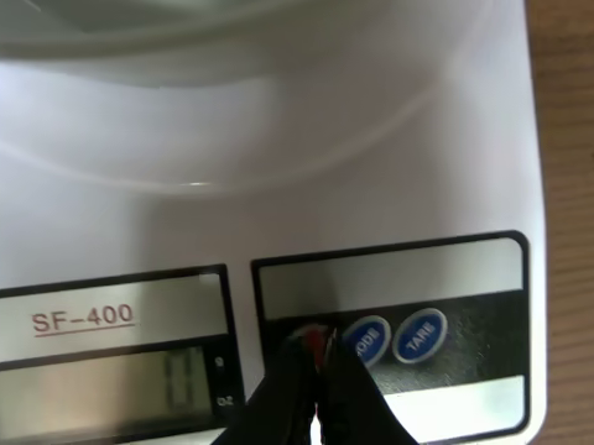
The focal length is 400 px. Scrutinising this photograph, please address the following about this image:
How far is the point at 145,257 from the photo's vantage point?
9.5 cm

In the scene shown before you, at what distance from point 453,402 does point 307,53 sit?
0.094 metres

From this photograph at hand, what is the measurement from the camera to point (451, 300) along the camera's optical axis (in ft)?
0.321

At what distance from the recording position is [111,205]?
9.2cm

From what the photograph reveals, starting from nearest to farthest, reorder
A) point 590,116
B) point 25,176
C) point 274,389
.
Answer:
point 274,389 → point 25,176 → point 590,116

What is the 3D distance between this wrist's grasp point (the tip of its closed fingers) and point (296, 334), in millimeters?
9

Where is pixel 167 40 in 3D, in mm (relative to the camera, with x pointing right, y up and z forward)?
(-29, 41, 92)

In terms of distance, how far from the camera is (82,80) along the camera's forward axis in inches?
3.58

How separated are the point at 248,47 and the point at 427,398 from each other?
9.7 cm

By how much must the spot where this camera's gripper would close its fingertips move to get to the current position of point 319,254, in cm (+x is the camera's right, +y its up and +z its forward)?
(0.1, 2.6, 0.0)

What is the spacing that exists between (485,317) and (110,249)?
92mm

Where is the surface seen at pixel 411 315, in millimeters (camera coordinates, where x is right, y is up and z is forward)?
(29, -23, 98)

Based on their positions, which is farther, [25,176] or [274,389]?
[25,176]

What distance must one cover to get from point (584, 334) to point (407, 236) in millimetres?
73

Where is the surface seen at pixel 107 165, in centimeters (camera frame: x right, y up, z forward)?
(-4.2, 1.3, 9.1)

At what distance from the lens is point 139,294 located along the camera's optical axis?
0.314 ft

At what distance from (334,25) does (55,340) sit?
0.098 meters

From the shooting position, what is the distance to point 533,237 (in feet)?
0.315

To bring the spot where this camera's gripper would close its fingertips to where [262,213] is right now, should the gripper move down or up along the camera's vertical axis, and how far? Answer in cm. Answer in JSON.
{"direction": "up", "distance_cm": 3.6}

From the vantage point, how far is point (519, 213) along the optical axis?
0.313ft

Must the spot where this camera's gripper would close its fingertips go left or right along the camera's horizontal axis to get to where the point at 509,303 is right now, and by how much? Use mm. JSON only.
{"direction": "right", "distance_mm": 49}

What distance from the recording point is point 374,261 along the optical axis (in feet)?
0.315

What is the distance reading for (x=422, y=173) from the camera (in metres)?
0.093

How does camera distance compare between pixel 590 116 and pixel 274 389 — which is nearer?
pixel 274 389

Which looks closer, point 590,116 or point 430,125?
point 430,125

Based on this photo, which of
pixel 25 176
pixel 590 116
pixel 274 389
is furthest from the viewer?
pixel 590 116

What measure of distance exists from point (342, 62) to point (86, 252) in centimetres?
7.3
